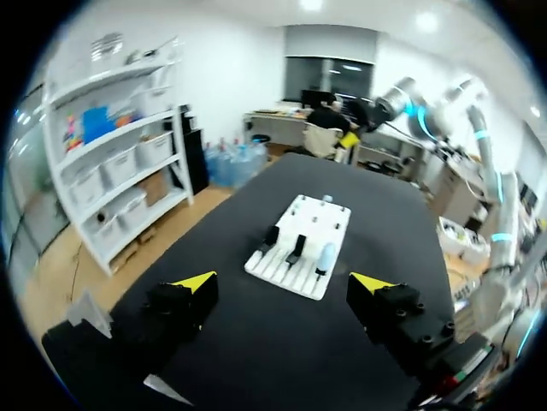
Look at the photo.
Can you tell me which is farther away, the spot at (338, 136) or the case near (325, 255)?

the spot at (338, 136)

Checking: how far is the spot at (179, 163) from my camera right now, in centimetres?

147.5cm

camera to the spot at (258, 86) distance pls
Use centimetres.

249.4cm

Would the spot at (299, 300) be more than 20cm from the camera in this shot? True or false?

true

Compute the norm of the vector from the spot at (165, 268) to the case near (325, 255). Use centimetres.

33.0cm

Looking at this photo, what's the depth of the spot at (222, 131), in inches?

89.4in

